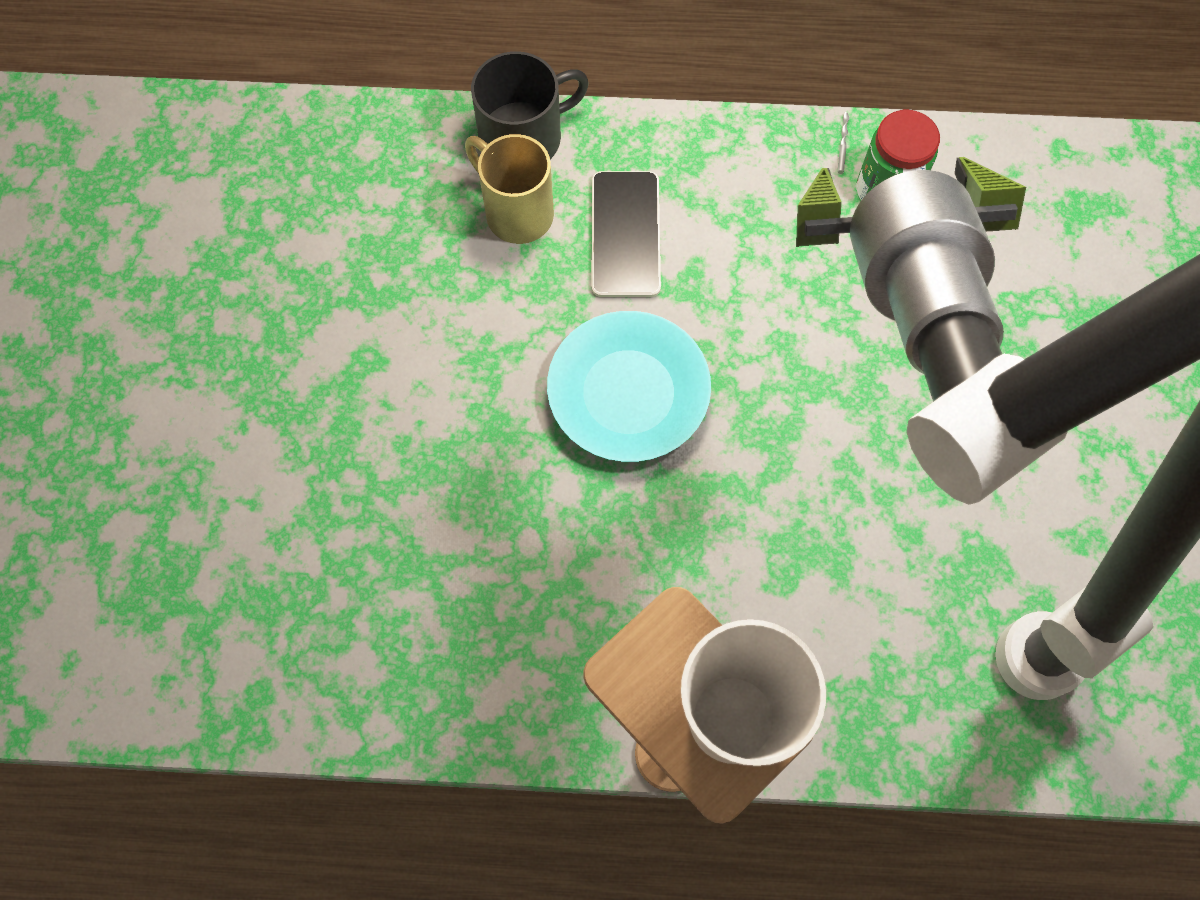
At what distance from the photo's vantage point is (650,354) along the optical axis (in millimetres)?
1185

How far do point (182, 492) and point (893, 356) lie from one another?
0.694 m

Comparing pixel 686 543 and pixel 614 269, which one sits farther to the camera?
pixel 614 269

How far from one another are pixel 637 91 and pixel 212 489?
3.989 ft

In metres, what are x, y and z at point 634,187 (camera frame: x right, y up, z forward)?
(0.035, 0.269, 1.246)

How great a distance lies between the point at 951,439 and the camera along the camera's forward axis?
616mm

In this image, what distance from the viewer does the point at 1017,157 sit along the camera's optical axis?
49.90 inches

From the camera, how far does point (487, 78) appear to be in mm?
1229

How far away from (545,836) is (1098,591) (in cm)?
99.0

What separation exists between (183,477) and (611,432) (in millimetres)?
407

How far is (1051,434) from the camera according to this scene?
0.613 m

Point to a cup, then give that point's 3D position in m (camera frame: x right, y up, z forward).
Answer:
(752, 693), at (0.096, -0.154, 0.766)

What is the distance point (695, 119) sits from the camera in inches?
50.55

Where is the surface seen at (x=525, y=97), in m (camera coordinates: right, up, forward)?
(-0.078, 0.371, 1.278)

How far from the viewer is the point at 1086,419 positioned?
1.985 ft

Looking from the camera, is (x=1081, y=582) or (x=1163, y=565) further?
(x=1081, y=582)

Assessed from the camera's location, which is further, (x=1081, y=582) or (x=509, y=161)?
(x=509, y=161)

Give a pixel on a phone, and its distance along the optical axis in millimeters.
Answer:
[625,234], 1227 millimeters

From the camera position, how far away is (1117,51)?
82.83 inches
